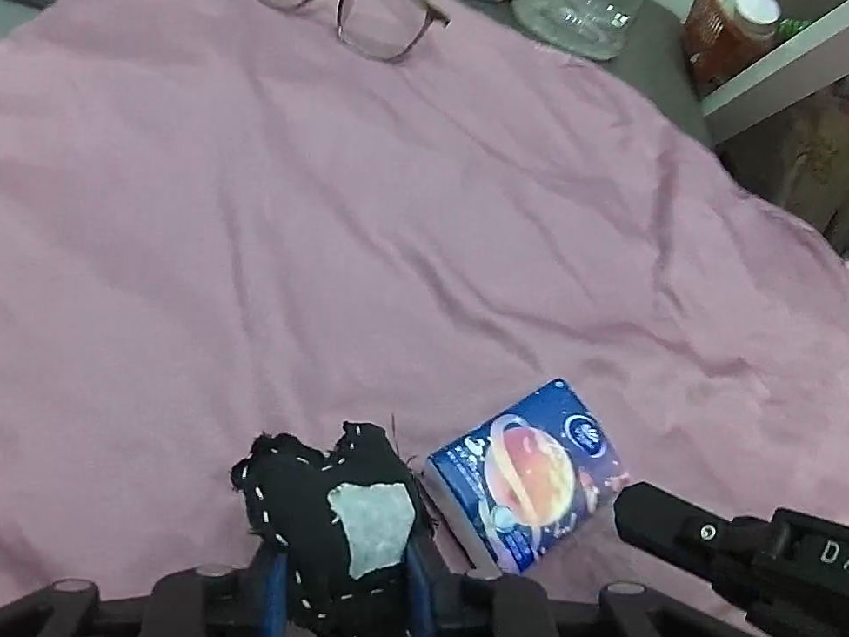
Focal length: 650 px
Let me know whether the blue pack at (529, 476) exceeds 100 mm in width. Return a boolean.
false

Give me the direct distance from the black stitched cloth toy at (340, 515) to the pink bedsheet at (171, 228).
Best guess: 167 mm.

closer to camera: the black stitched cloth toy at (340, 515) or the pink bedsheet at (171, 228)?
It looks like the black stitched cloth toy is nearer.

